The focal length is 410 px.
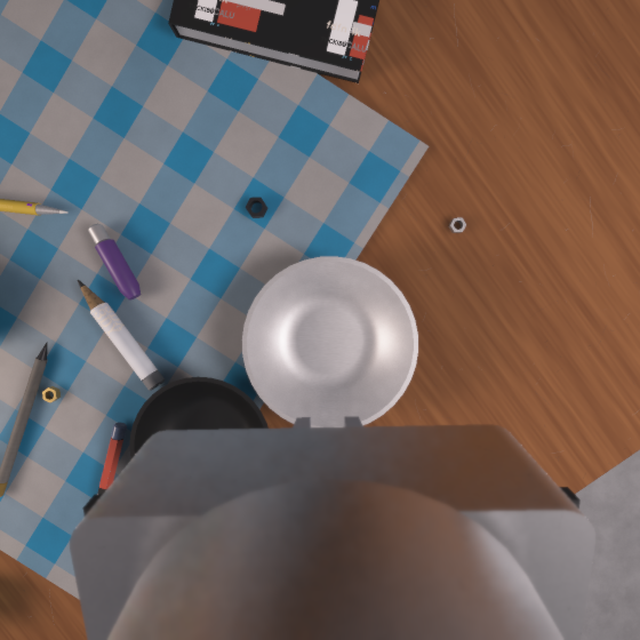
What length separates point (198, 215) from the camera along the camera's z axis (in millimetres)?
286

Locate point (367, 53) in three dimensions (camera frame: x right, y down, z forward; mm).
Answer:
(33, -184, 281)

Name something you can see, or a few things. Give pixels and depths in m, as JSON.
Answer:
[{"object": "pencil", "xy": [112, 456], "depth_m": 0.287}, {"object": "nut", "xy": [250, 205], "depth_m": 0.280}, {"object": "bowl", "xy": [329, 342], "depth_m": 0.285}, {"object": "marker", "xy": [122, 340], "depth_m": 0.279}, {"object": "plug", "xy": [114, 262], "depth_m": 0.276}, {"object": "pen", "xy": [22, 417], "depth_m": 0.289}]

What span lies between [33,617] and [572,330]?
45.0 cm

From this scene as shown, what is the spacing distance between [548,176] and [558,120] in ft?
0.126

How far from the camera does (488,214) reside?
0.934 feet

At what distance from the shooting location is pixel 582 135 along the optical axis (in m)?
0.281

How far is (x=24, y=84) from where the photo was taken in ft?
0.931

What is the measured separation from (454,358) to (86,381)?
0.869ft

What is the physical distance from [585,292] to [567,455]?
0.117m

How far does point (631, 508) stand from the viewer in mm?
996

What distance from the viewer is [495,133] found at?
28.2 cm

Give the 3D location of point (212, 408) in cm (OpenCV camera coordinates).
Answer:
(-7.7, 6.3, 28.9)

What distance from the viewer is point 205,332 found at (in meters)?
0.290

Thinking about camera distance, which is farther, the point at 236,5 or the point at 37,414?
the point at 37,414

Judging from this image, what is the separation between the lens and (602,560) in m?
1.004

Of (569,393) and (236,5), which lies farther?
(569,393)
